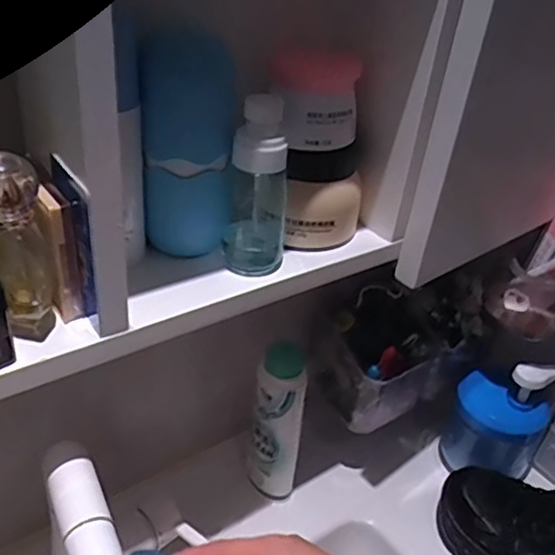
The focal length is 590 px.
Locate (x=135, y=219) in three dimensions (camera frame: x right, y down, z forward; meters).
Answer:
(-0.088, -0.036, 0.365)

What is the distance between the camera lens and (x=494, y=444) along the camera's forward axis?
0.576m

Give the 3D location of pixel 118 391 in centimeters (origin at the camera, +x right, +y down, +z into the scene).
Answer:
(-14.9, 10.7, 54.8)

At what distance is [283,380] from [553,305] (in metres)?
0.250

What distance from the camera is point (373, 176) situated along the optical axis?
429 mm

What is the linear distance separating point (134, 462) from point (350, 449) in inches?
8.97

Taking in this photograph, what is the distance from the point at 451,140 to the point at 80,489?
302mm

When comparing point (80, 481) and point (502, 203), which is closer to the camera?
point (80, 481)

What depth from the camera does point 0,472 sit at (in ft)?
1.635

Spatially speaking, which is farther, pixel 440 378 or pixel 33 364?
pixel 440 378

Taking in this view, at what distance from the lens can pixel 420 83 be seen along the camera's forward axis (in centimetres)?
37.1

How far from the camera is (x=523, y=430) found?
0.574 meters

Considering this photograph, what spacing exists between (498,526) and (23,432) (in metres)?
0.425

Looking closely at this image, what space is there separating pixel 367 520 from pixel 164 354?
0.256 meters

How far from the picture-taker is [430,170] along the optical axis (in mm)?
376

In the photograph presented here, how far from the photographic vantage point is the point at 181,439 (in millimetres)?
580

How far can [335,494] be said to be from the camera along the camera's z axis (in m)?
0.593

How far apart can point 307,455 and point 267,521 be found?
0.100m

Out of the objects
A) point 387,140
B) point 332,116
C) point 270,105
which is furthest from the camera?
point 387,140

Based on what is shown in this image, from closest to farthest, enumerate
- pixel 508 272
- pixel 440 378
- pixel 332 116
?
1. pixel 332 116
2. pixel 508 272
3. pixel 440 378

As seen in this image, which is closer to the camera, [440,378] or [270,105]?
[270,105]

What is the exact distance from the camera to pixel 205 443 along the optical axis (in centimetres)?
59.2

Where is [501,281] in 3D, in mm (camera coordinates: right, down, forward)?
(209, 4, 547)
